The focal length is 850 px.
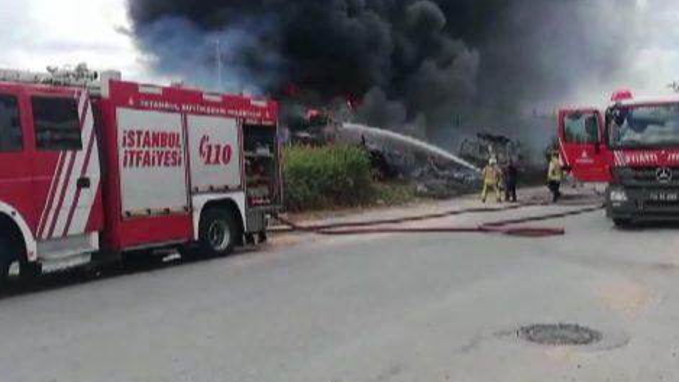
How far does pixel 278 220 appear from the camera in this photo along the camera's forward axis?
15.6 meters

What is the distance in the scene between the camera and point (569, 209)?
65.9 feet

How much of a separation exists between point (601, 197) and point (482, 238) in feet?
41.7

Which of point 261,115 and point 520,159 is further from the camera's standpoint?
point 520,159

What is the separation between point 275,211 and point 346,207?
788 cm

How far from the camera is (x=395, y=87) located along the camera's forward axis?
127ft

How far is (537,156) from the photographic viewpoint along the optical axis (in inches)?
1681

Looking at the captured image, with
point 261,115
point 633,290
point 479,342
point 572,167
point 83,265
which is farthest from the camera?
point 572,167

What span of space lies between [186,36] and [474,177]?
40.6ft

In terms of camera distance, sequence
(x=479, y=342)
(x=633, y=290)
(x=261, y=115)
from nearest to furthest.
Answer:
(x=479, y=342)
(x=633, y=290)
(x=261, y=115)

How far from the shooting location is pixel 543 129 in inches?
1898

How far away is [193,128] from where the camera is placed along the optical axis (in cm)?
1169

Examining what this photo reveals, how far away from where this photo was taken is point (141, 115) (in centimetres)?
1083

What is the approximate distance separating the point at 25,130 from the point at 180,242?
2754 mm

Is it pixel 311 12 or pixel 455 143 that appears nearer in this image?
pixel 311 12

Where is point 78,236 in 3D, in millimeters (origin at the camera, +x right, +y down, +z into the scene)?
(-3005, 524, 9998)

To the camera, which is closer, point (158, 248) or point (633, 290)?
point (633, 290)

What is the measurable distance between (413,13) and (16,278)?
28.8m

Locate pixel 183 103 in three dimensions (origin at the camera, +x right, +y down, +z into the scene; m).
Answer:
(-2.11, -1.19, 11.59)

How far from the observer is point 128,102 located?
34.9ft

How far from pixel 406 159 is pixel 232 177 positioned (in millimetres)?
16763

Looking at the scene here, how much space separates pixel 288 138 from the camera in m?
26.8

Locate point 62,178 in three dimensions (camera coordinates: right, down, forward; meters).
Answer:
(-3.11, -0.14, 9.73)
